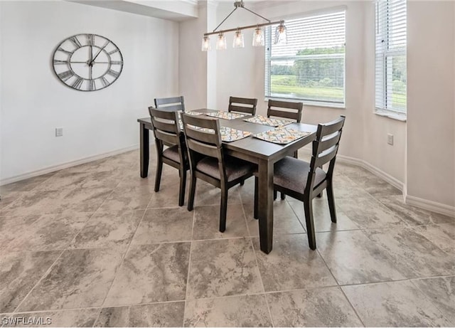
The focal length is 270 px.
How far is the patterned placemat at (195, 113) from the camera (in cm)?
332.8
